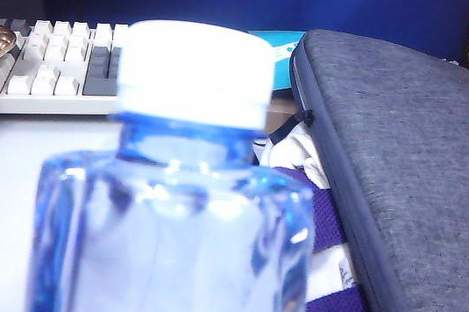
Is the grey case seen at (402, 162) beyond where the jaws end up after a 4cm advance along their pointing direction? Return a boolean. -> True
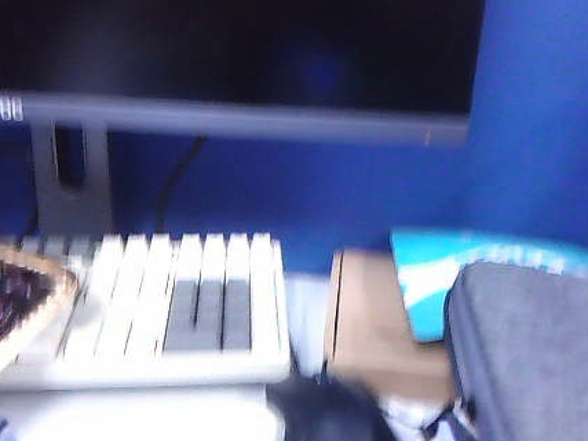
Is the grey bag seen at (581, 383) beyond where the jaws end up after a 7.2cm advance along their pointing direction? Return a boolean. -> True
